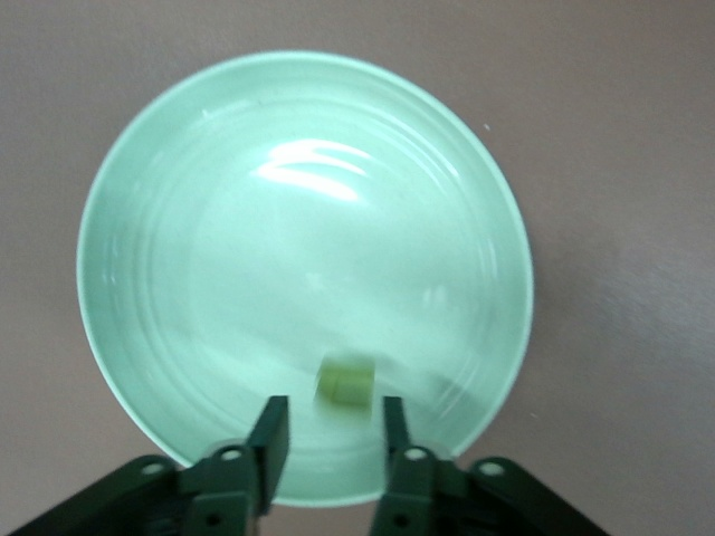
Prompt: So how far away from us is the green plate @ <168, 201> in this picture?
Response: ~20.2 centimetres

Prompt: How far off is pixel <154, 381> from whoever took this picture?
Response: ~21.1 centimetres

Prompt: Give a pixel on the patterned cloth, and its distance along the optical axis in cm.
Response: I can't find the patterned cloth in this picture.

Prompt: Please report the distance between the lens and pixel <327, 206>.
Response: ~20.2 centimetres

